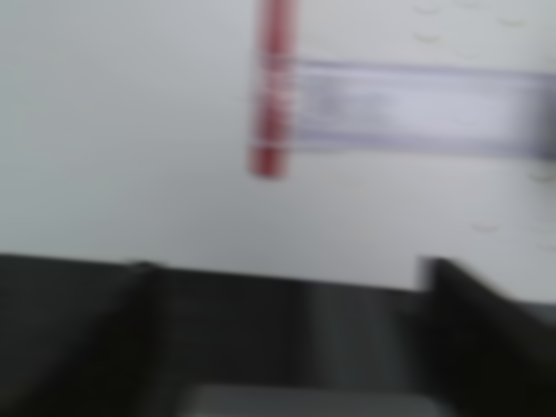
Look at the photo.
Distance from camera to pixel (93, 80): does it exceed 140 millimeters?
Yes

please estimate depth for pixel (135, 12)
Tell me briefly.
209 millimeters or so.

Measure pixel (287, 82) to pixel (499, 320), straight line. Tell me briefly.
About 148 millimeters apart.

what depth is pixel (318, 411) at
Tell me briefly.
The depth is 241 millimeters.

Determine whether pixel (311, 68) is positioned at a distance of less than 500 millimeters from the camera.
Yes

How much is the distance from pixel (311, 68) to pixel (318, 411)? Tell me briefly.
It comes to 155 millimeters.

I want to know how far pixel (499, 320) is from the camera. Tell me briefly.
Depth: 87 millimeters.

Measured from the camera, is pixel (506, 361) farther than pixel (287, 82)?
No

